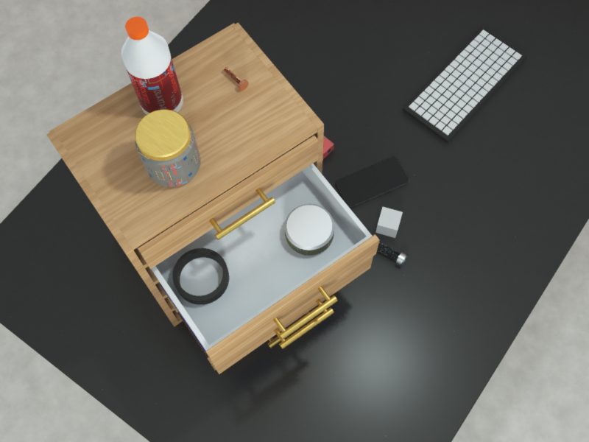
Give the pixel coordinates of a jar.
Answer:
[167, 148]

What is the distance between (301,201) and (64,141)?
0.41 metres

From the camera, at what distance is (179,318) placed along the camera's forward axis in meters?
1.49

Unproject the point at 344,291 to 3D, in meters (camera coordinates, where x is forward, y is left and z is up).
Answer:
(1.517, -0.104, -0.145)

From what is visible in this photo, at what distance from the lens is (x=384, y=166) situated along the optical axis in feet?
5.30

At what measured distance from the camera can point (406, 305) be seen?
150.3 centimetres

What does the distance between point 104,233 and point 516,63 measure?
1.01 meters

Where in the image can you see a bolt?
(237, 79)

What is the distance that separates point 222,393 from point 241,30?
0.69 m

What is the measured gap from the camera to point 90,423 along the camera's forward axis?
2242 millimetres

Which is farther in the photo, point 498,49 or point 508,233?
point 498,49

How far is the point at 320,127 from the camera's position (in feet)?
3.84

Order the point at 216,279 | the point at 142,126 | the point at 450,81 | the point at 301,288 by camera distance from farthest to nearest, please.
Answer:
the point at 450,81 → the point at 216,279 → the point at 301,288 → the point at 142,126

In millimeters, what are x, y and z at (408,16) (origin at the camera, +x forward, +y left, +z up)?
(1782, -278, 496)

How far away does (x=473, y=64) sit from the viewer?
67.15 inches

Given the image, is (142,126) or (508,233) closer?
(142,126)

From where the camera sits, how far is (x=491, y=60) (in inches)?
67.27

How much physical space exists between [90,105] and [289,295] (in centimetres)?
177.1

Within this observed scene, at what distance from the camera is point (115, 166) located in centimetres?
114.6
